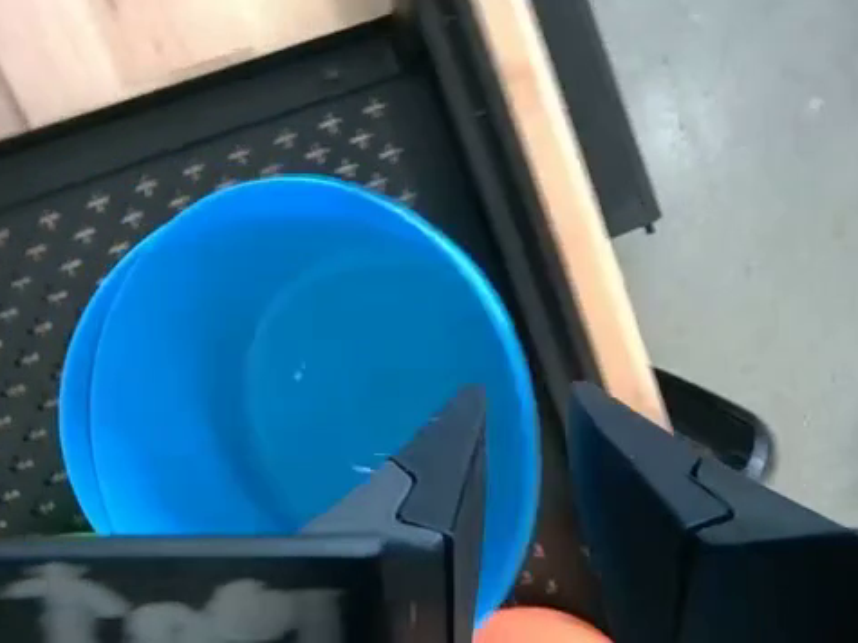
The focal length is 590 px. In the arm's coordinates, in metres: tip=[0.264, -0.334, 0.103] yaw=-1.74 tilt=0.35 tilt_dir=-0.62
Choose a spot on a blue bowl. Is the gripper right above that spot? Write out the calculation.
Blue bowl: pixel (307, 318)
Going straight down, the gripper lands at: (468, 353)
Error right in the image ≈ -0.052 m
Error up in the image ≈ 0.015 m
Image right, in the arm's axes = (cos(yaw), sin(yaw)) = (cos(-1.74), sin(-1.74)) = (-0.168, -0.986)
Image up, in the arm's axes = (-sin(yaw), cos(yaw)) = (0.986, -0.168)
Move = error right × image right + error up × image up = -0.052 × (-0.168, -0.986) + 0.015 × (0.986, -0.168) = (0.024, 0.049) m
Target = tip + move = (0.264, -0.334) + (0.024, 0.049) = (0.288, -0.285) m
Distance to move = √(0.024² + 0.049²) = 0.055 m
Lined up (within 0.02 m)? 0.055 ≥ 0.02, so no
